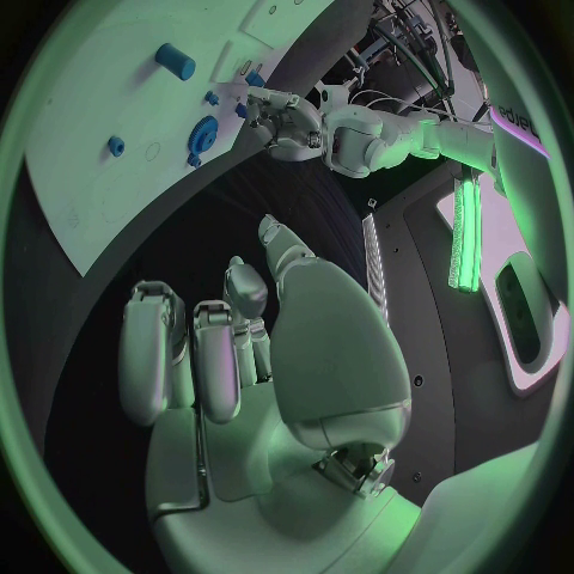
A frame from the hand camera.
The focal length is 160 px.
i need the depth for the spot at <322, 225> 1.45 metres
I need to know if the spot at <316, 173> is closer than 3 metres to the camera. yep
Is the distance from the camera to the spot at <408, 196> smaller than the distance from the camera to the spot at <410, 225>? nope
